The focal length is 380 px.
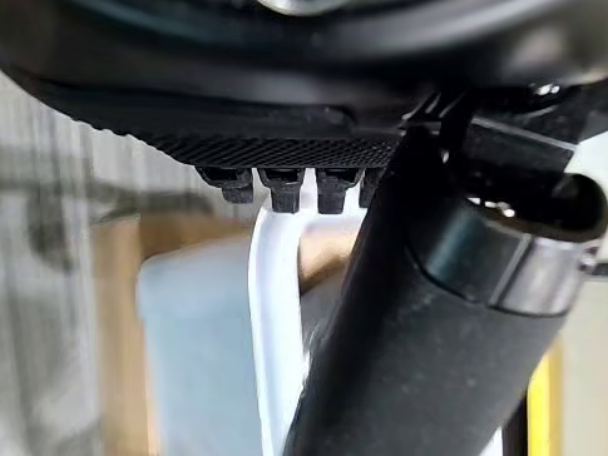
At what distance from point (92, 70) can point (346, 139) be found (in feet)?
0.147

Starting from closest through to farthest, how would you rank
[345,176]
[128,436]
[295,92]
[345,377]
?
[295,92] → [345,377] → [345,176] → [128,436]

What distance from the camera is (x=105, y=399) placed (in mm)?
573

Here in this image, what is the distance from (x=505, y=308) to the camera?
0.209ft

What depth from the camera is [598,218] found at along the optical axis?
0.062 m

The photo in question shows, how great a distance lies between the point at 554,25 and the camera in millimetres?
47

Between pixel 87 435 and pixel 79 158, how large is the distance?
43.0 centimetres

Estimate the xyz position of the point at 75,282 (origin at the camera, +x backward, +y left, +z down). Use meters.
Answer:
(-0.594, 0.348, 0.084)

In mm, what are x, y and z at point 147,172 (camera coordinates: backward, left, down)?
(-680, 275, -97)

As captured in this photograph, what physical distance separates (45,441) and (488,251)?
711 millimetres

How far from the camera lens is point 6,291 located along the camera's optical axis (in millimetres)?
532

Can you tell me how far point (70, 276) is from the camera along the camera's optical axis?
23.16 inches

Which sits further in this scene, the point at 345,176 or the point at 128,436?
the point at 128,436

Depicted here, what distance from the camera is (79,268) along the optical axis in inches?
23.51

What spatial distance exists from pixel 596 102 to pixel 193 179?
0.743 meters

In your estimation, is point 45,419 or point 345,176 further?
point 45,419

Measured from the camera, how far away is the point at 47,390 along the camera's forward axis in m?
0.562

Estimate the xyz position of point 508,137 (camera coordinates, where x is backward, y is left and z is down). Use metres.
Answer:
(-0.062, -0.034, -0.015)

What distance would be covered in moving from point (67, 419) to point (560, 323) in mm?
706

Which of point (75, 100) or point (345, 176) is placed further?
point (345, 176)

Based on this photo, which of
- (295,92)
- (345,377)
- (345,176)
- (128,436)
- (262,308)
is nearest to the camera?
(295,92)

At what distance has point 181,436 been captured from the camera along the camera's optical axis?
1.471 feet

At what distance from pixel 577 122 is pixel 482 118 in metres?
0.015
